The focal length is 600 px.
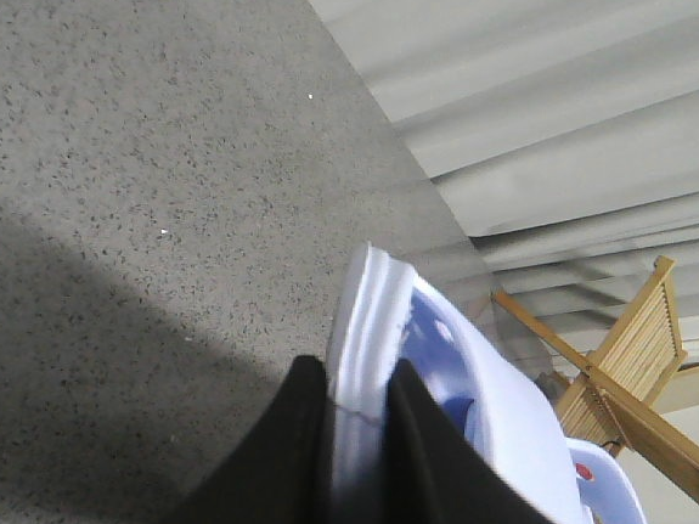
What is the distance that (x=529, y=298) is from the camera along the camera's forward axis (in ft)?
3.823

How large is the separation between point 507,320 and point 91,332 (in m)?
0.888

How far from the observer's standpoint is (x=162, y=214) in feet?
1.104

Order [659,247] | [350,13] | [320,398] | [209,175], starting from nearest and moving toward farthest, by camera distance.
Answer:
[320,398], [209,175], [350,13], [659,247]

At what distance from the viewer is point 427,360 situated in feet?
0.524

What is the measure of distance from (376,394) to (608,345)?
0.881 meters

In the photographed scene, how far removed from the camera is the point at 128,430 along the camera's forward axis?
0.959ft

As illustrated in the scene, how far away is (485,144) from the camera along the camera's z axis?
74.4 centimetres

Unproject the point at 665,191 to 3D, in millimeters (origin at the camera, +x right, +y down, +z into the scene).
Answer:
(435, -97, 824)

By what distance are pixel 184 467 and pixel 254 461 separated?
0.872 feet

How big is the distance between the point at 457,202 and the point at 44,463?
700 millimetres

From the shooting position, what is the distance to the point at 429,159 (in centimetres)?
78.0

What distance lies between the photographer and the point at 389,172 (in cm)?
68.2

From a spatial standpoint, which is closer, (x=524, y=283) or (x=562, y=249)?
(x=562, y=249)

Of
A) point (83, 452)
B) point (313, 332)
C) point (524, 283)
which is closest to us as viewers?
point (83, 452)

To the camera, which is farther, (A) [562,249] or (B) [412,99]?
(A) [562,249]

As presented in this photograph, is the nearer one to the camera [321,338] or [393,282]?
[393,282]

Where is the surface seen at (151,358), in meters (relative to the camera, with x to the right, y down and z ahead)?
(-0.101, 0.049, 0.312)

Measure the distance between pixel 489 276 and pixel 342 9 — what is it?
1.861 ft

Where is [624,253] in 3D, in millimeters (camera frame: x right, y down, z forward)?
(463, -15, 1014)

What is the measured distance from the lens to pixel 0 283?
0.248 m

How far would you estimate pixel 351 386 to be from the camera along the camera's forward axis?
10.0 centimetres

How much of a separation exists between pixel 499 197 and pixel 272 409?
0.799 m
